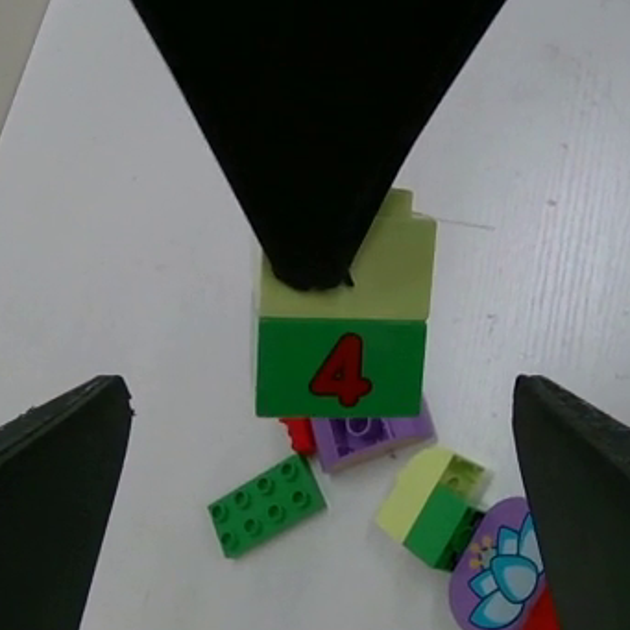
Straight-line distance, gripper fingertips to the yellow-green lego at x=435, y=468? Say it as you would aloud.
one hundred ninety millimetres
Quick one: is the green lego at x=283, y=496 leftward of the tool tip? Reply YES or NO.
YES
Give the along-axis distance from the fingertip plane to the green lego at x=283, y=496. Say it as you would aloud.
eighty-six millimetres
